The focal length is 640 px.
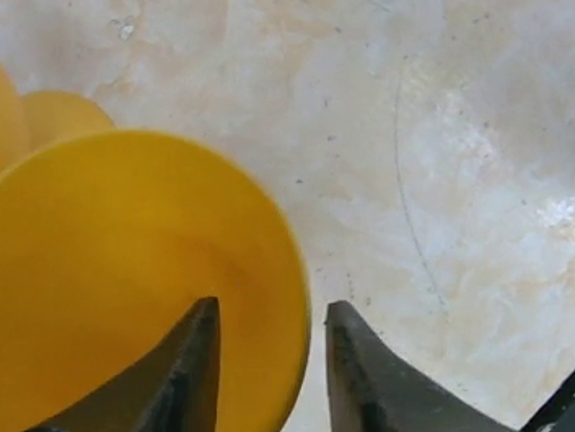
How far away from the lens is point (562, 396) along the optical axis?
0.970 feet

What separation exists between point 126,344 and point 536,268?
20.2cm

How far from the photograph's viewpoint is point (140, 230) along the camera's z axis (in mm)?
161

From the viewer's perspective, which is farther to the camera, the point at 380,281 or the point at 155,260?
the point at 380,281

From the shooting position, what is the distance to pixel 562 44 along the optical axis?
29.7 centimetres

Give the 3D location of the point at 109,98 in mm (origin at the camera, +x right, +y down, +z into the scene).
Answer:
(-85, -56, 305)

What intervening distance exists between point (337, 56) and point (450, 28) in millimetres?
53

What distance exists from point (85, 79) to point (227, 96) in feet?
0.228

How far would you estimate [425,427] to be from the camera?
0.252 feet

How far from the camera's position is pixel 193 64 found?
11.95 inches

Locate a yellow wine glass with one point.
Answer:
(101, 268)

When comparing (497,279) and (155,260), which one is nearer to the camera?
(155,260)

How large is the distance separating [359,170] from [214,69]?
8.4 cm

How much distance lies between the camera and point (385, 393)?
90 mm

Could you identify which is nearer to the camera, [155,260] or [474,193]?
[155,260]

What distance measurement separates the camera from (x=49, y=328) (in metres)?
0.159

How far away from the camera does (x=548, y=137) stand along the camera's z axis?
297mm

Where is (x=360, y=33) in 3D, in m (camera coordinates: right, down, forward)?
(0.034, -0.085, 0.301)
